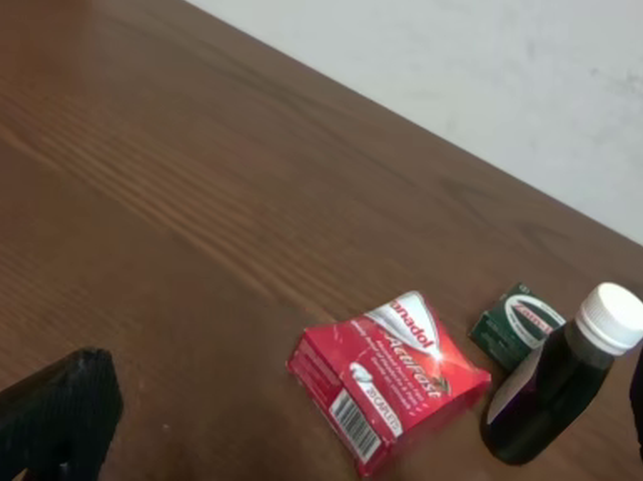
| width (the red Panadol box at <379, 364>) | 8.1 centimeters |
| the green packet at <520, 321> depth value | 36.3 centimeters |
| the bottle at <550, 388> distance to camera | 27.4 centimeters |
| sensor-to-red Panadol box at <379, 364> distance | 27.2 centimeters |
